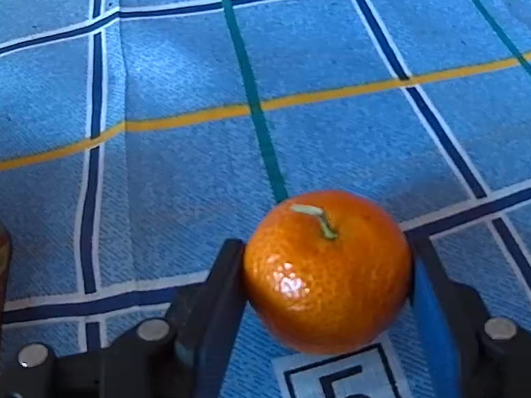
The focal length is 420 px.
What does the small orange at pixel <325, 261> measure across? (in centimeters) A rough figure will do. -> ~4 centimeters.
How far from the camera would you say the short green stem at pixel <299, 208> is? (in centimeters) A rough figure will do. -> ~10 centimeters.
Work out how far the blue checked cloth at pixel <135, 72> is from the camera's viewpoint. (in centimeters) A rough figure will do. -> ~19 centimeters.
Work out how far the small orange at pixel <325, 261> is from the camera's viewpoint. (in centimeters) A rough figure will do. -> ~9 centimeters.
